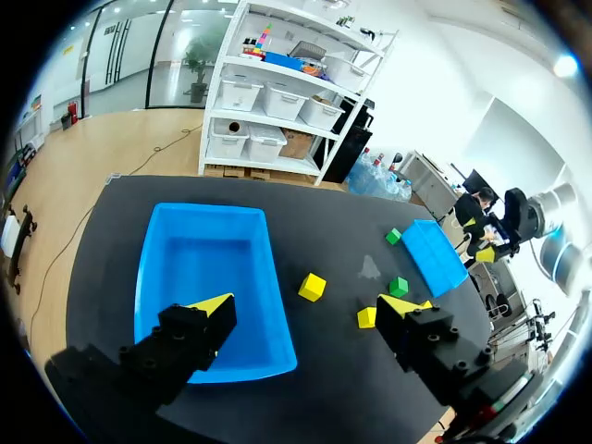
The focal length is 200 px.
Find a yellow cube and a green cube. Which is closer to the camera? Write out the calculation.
Yellow cube: at (311, 290), depth ≈ 28.4 cm
Green cube: at (398, 287), depth ≈ 36.2 cm
Compare the depths: 28.4 < 36.2
Closer to the camera: yellow cube
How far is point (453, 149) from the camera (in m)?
2.68
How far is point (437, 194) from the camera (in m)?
2.58
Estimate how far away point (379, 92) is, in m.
1.76
